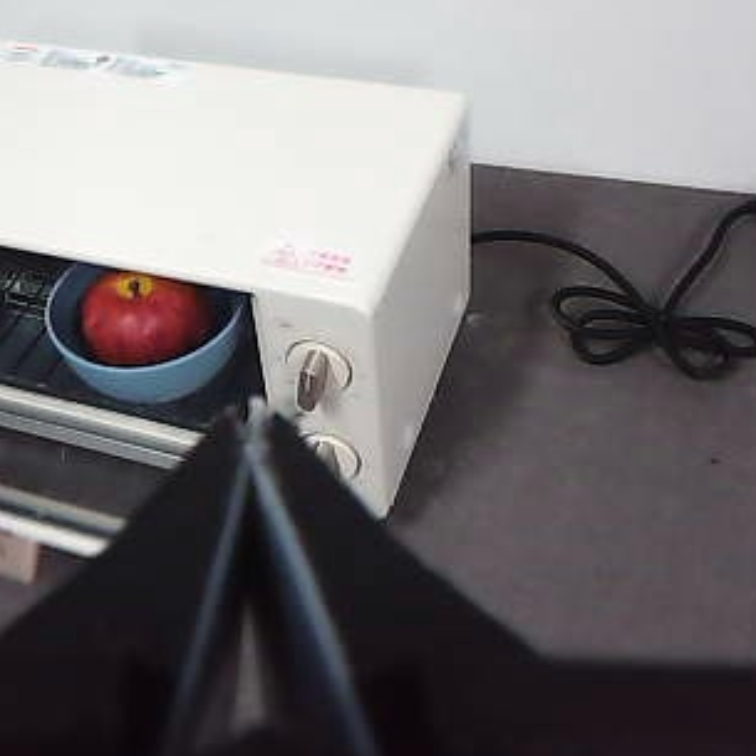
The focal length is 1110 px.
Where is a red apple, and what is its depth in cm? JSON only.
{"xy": [140, 316], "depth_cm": 64.0}
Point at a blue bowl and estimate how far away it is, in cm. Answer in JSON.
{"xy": [177, 378], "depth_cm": 63.6}
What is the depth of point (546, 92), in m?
0.913
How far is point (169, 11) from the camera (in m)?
0.980
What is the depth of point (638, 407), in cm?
75.2
